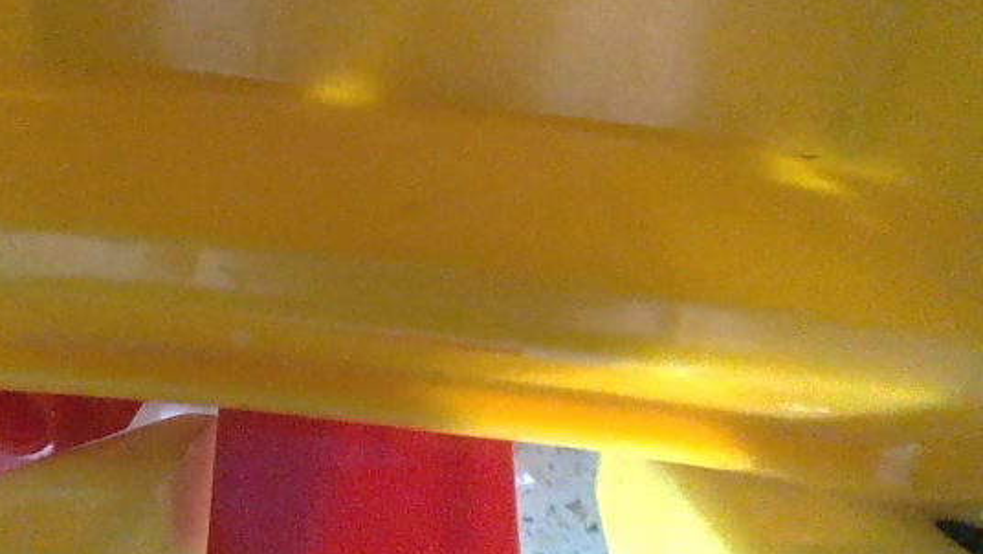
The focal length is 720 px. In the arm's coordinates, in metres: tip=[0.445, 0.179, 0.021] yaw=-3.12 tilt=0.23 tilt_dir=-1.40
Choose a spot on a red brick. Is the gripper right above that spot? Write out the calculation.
Red brick: at (362, 492)
Going straight down, the gripper lands at: (409, 450)
Offset right in the picture ≈ -0.005 m
Offset up in the picture ≈ 0.001 m
Picture right, in the arm's axes = (cos(yaw), sin(yaw)) = (cos(-3.12), sin(-3.12)) = (-1.000, -0.022)
Picture up, in the arm's axes = (-sin(yaw), cos(yaw)) = (0.022, -1.000)
Move = offset right × picture right + offset up × picture up = -0.005 × (-1.000, -0.022) + 0.001 × (0.022, -1.000) = (0.005, -0.001) m
Goal = tip + move = (0.445, 0.179) + (0.005, -0.001) = (0.450, 0.178) m
Distance to move = √(0.005² + (-0.001)²) = 0.005 m
Lined up (within 0.02 m)? 0.005 < 0.02, so yes
